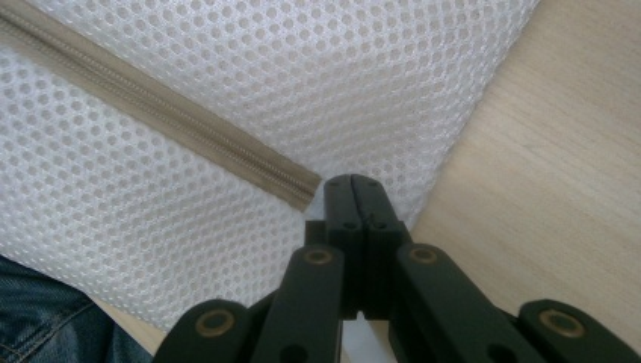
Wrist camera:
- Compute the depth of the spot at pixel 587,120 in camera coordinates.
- Approx. 96 mm.
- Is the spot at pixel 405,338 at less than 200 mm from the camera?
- Yes.
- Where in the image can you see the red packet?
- No red packet visible.
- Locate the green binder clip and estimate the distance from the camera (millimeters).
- Can't see any green binder clip.
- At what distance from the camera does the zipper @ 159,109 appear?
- Approx. 110 mm.
